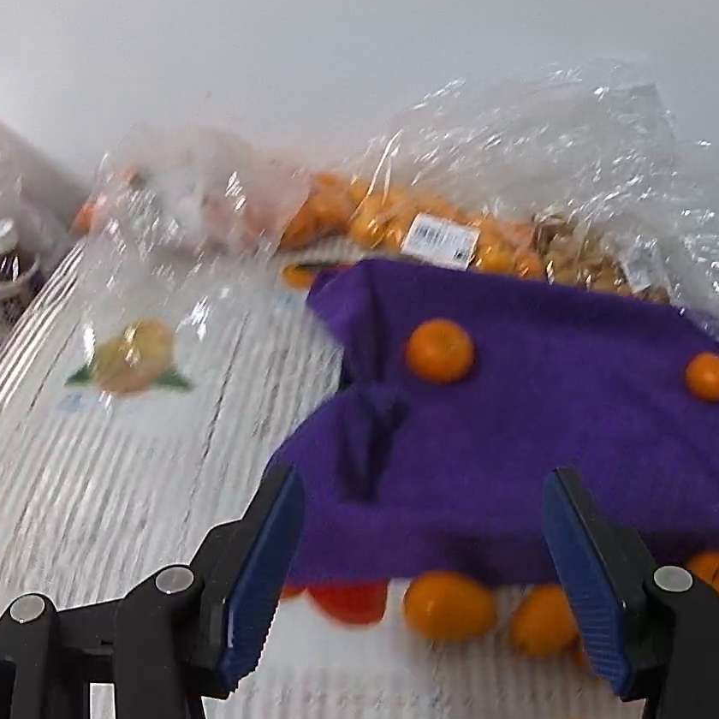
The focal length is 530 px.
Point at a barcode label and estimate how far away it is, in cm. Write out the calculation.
Pixel: (438, 240)
Edges: (408, 231), (473, 252)
Size in pixels = sqrt((473 - 408)^2 + (252 - 231)^2) = 68 px
Physical size ≈ 5.7 cm
Distance from the camera = focal length * physical size / size in pixels = 530 * 5.7 / 68 = 44.4 cm
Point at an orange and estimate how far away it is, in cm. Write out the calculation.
Pixel: (438, 353)
Edges: (405, 351), (474, 351)
Size in pixels = 474 - 405 = 69 px
Physical size ≈ 4.3 cm
Distance from the camera = focal length * physical size / size in pixels = 530 * 4.3 / 69 = 33.0 cm
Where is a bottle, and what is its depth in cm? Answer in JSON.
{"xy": [10, 276], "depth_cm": 34.1}
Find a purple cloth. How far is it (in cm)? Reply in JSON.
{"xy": [419, 476], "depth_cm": 27.9}
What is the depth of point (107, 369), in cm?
28.1
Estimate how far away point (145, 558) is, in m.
0.214
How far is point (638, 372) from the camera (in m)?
0.375
